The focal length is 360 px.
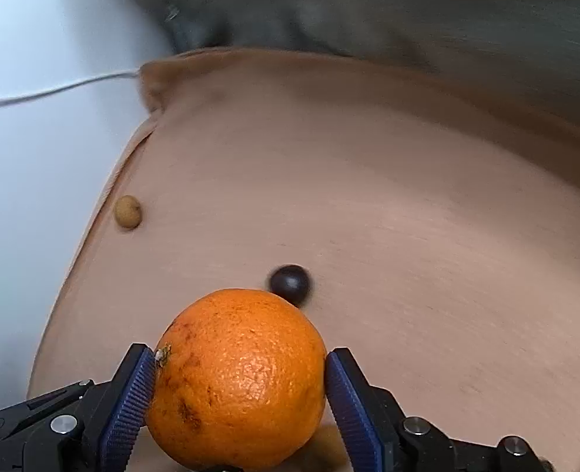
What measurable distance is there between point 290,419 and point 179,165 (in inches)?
9.24

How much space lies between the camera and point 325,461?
0.152m

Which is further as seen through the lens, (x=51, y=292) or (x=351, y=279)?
(x=51, y=292)

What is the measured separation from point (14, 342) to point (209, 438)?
0.316 metres

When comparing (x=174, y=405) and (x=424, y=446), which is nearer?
(x=424, y=446)

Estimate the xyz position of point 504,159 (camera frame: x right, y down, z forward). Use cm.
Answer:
(11.8, -4.3, 17.0)

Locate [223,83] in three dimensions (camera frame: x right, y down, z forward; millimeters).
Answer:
(-52, -127, 279)

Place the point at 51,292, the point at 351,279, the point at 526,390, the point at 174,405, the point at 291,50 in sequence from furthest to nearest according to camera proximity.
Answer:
the point at 51,292 → the point at 291,50 → the point at 351,279 → the point at 526,390 → the point at 174,405

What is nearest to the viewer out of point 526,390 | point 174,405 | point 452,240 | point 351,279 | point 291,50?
point 174,405

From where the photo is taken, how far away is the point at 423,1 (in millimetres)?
129

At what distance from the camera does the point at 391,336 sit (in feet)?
0.580

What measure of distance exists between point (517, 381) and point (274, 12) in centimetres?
26.6

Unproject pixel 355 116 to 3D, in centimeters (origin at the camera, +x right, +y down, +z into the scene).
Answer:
(4.3, -7.5, 22.0)

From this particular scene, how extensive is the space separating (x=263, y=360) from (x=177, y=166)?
0.222 m

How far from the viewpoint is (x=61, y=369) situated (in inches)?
11.28

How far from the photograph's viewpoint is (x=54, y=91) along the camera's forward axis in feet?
0.770

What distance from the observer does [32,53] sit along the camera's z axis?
205 mm

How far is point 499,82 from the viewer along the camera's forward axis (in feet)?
0.470

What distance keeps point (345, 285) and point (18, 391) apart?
376mm

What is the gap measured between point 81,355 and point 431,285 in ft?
0.962

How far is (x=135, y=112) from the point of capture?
0.306 meters

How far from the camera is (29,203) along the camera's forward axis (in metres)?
0.252

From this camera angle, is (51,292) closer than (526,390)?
No
